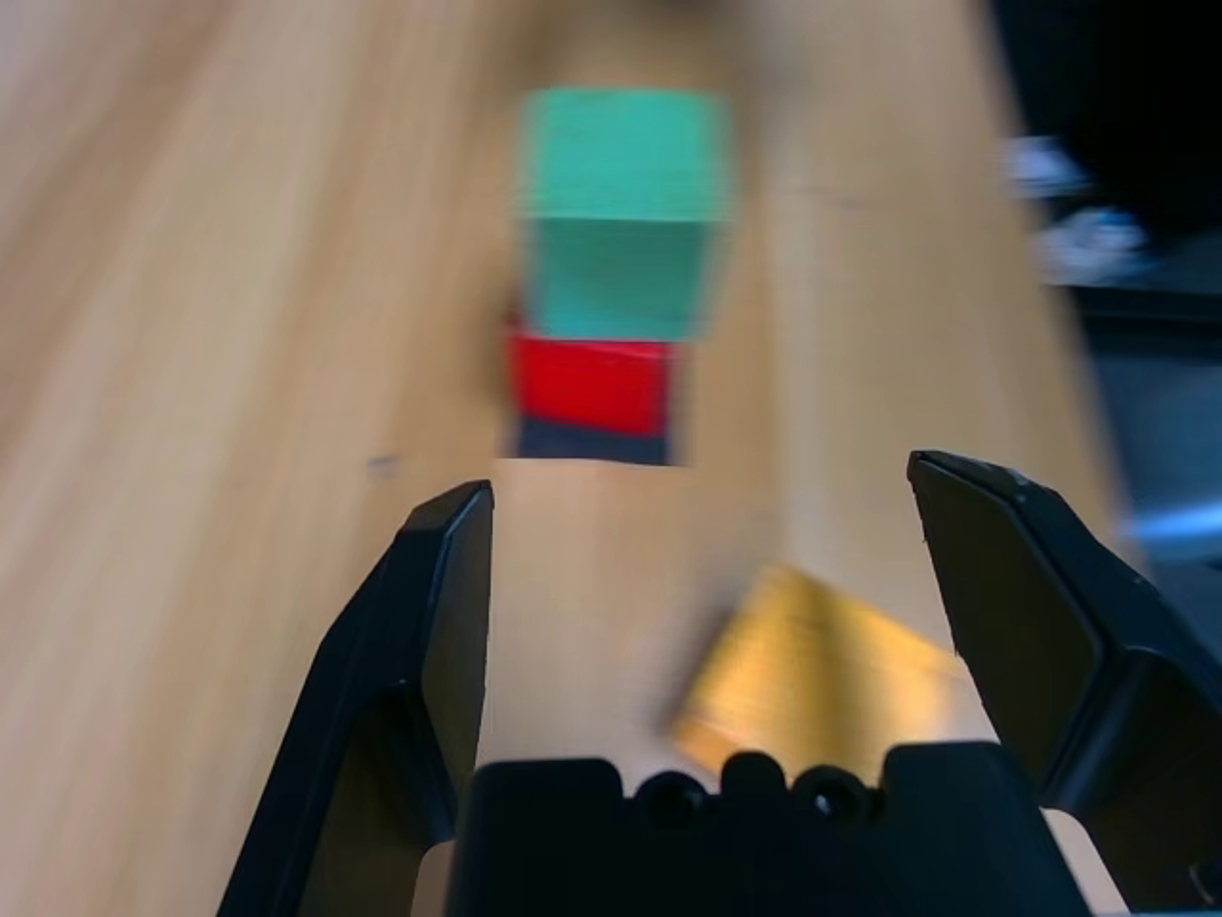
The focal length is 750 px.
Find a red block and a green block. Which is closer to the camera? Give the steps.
Red block: pixel (583, 383), depth ~ 19.7 cm
Green block: pixel (625, 195), depth ~ 15.3 cm
Comparison: 15.3 < 19.7
Closer to the camera: green block
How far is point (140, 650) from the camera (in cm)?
18.0
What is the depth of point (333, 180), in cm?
25.6
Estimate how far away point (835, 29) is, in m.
0.30
